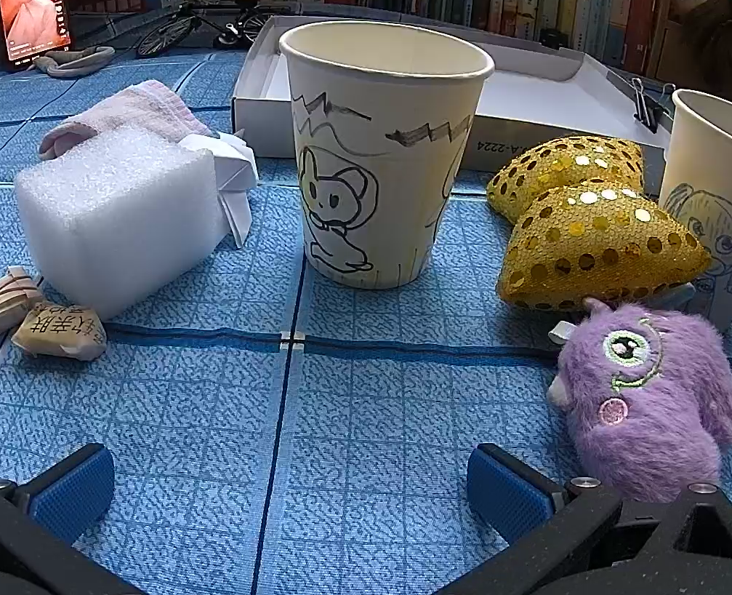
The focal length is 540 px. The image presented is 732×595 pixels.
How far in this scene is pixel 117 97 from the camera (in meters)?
0.24

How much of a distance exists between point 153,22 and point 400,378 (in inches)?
20.82

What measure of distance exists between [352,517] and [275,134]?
8.10 inches

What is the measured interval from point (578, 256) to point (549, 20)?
21.75 inches

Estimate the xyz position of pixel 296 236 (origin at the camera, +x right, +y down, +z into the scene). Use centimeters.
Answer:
(-3.1, -2.7, 23.8)

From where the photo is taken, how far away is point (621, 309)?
0.17 m

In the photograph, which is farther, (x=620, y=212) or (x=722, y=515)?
(x=620, y=212)

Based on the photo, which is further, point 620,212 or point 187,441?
point 620,212

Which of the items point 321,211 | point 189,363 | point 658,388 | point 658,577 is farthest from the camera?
point 321,211

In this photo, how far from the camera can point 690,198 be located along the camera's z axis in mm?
192

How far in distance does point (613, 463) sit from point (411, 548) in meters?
0.06

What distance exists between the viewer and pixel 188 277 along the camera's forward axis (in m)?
0.21

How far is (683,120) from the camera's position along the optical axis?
18.5 centimetres

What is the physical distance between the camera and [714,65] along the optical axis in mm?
501

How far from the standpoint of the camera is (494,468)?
0.13 meters

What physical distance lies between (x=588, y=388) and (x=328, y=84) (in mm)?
122

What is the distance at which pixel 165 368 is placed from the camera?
6.79 inches

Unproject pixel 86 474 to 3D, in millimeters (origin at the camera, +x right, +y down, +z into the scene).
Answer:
(-66, 42, 113)

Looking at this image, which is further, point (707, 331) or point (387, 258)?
point (387, 258)

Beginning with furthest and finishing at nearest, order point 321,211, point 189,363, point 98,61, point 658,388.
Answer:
point 98,61 → point 321,211 → point 189,363 → point 658,388

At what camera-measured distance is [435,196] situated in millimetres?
195

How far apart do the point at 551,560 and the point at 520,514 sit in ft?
0.14

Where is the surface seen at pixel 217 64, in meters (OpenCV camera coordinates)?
(-0.116, -0.193, 0.406)
